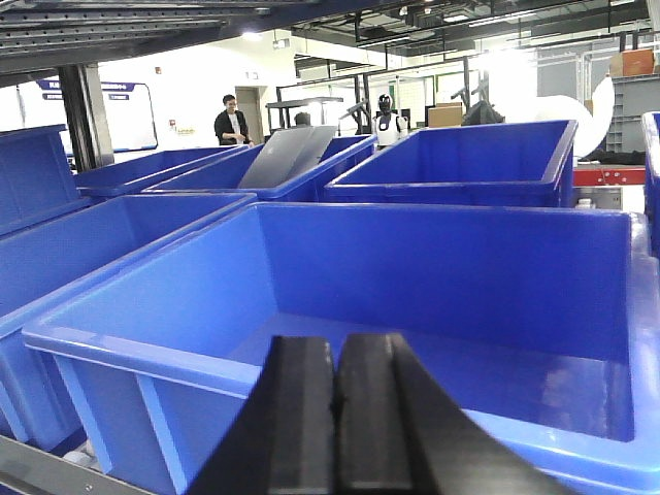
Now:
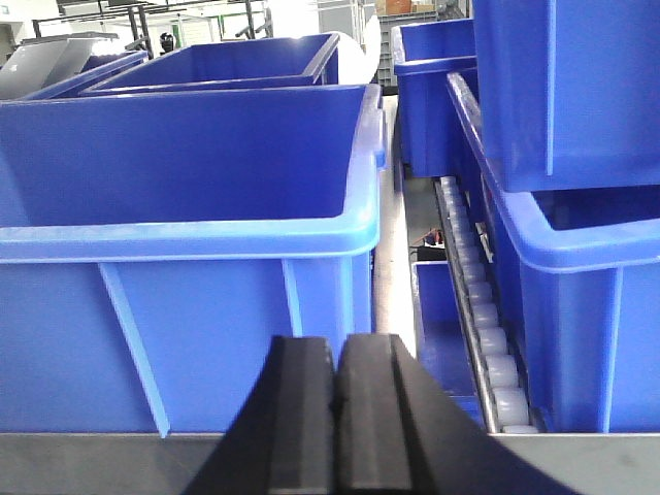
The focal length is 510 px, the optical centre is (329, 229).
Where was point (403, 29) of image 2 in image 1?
[657, 120]
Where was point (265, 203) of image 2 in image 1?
[495, 322]
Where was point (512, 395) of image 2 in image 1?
out of view
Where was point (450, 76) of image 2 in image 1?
out of view
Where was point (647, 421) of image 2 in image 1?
out of view
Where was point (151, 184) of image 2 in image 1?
[382, 287]
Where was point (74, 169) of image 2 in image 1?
[318, 265]
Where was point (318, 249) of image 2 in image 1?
[605, 480]
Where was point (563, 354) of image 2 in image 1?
out of view
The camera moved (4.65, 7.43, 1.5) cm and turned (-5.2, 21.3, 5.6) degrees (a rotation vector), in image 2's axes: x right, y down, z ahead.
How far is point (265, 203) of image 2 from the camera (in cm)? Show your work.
In image 1: (495, 322)
Lens distortion: small
Corrected for the turn = (495, 322) rotated by (5.2, -21.3, -5.6) degrees = (305, 264)
Disparity in y = 264 - 203 = 61 px
Pixels from centre = 264 - 229 = 35 px
Depth = (focal length * move down - pixels from centre * move ahead) / disparity = (510 * 7.43 - 35 * 1.5) / 61 = (3789.3 - 52.5) / 61 = 3736.8 / 61 = 61.3 cm
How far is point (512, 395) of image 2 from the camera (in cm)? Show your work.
In image 1: out of view, so can't triangulate
Estimated depth ≈ 38.2 cm
